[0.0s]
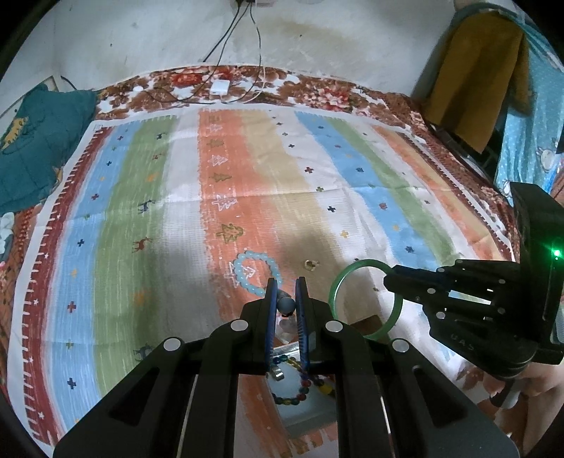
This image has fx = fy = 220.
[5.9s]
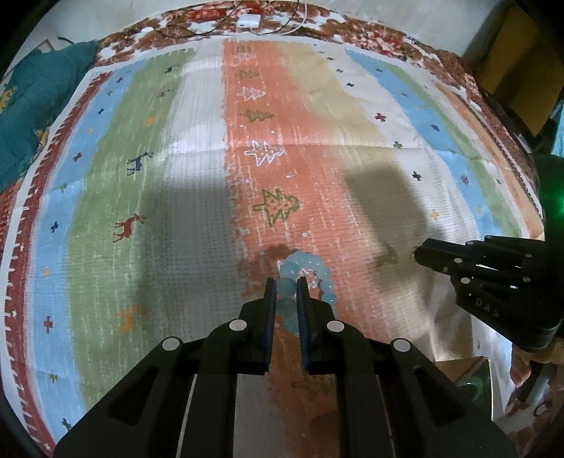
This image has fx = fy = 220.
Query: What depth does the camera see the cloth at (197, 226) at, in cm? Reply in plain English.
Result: Looks like 17.7 centimetres.
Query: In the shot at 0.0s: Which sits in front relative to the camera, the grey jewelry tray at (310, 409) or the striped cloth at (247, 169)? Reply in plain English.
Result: The grey jewelry tray is nearer.
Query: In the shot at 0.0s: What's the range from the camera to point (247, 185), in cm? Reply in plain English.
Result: The camera is 40.4 centimetres from point (247, 185).
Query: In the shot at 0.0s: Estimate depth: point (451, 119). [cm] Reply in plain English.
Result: Maybe 86.0 centimetres.
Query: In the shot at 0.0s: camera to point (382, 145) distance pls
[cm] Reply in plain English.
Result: That's 68.1 centimetres.
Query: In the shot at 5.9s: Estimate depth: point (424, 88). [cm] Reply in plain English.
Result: About 42.9 centimetres from the camera.
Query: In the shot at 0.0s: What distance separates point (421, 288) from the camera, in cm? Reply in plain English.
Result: Depth: 14.4 centimetres.
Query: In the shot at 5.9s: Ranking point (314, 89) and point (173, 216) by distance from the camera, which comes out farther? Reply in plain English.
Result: Point (314, 89) is farther.
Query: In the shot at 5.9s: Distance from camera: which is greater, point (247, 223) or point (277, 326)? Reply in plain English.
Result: Point (247, 223) lies farther out.
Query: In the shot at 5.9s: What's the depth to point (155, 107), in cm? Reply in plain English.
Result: 23.6 centimetres, roughly.
